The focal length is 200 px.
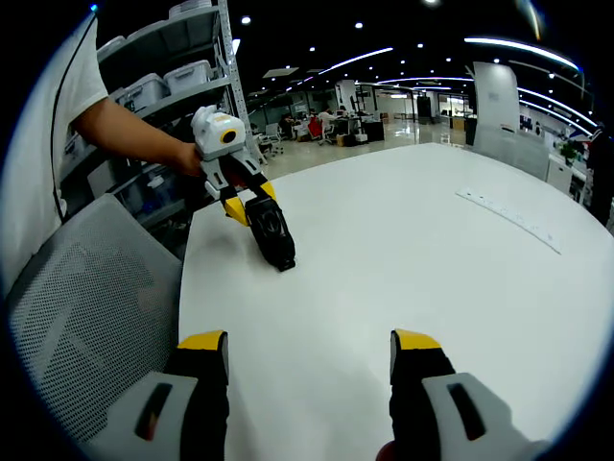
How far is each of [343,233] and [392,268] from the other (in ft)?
0.34

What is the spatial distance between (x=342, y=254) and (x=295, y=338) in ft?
0.45

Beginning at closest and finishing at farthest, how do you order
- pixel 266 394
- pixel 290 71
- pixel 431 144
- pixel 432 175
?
pixel 266 394 → pixel 432 175 → pixel 431 144 → pixel 290 71

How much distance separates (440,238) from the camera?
265mm

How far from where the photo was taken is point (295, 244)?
1.050 feet

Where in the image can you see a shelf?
(222, 58)

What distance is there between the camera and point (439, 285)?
0.20 meters

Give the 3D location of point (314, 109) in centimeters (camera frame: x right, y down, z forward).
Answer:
(11.1, -404.5, 551.5)

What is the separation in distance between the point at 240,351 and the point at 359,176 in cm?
50.1

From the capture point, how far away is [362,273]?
245 millimetres

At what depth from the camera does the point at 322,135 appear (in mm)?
4817

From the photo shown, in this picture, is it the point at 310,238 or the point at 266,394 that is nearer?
the point at 266,394

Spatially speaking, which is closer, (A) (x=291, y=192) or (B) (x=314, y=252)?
(B) (x=314, y=252)

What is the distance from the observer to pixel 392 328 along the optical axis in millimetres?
174

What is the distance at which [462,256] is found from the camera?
0.23 metres

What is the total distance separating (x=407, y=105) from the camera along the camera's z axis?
493.7cm

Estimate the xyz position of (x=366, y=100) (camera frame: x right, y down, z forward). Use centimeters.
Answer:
(174.6, -424.4, 510.4)

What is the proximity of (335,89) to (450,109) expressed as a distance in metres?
3.80
